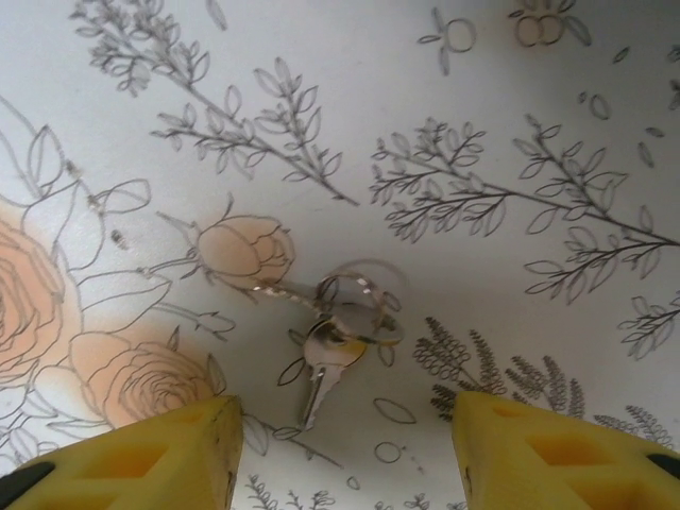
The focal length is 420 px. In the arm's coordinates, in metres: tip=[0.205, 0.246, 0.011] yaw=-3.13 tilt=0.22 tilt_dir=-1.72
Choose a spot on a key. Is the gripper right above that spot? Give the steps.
Key: at (324, 367)
Spot straight below the gripper: (348, 410)
Offset right in the image ≈ -0.005 m
Offset up in the image ≈ 0.011 m
Image right, in the arm's axes = (cos(yaw), sin(yaw)) = (cos(-3.13), sin(-3.13)) = (-1.000, -0.012)
Image up, in the arm's axes = (-sin(yaw), cos(yaw)) = (0.012, -1.000)
Move = offset right × image right + offset up × image up = -0.005 × (-1.000, -0.012) + 0.011 × (0.012, -1.000) = (0.005, -0.011) m
Goal = tip + move = (0.205, 0.246) + (0.005, -0.011) = (0.210, 0.235) m
Length of the move = √(0.005² + (-0.011)²) = 0.012 m
Lined up (within 0.02 m)? 0.012 < 0.02, so yes
